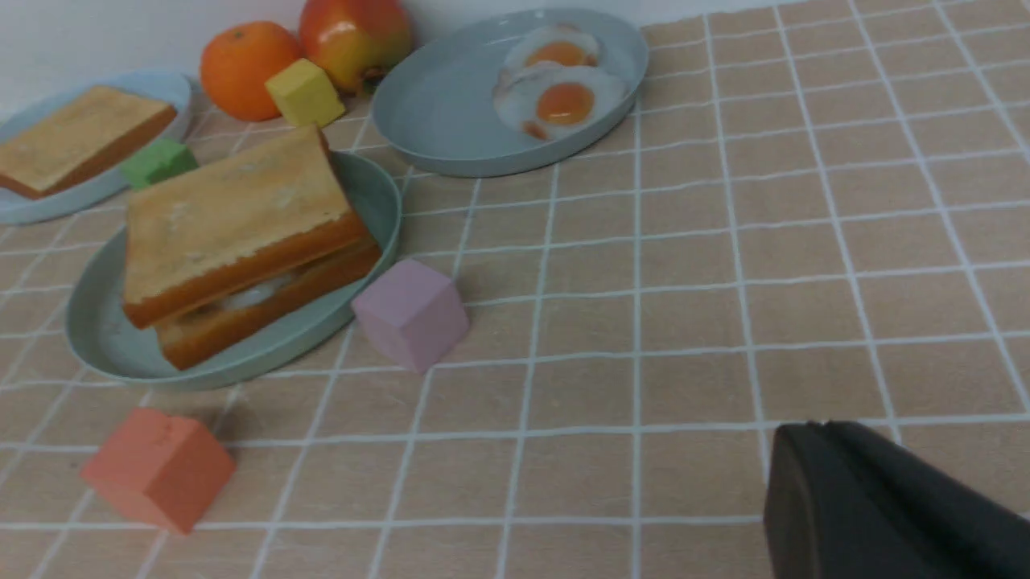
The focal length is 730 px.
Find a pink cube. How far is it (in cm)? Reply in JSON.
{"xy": [409, 310], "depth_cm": 32.1}
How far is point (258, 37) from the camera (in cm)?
52.4
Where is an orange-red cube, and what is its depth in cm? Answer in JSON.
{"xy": [158, 471], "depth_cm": 28.4}
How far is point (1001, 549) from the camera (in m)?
0.073
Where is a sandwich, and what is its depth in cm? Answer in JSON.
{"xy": [248, 238], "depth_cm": 36.3}
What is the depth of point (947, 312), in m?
0.305
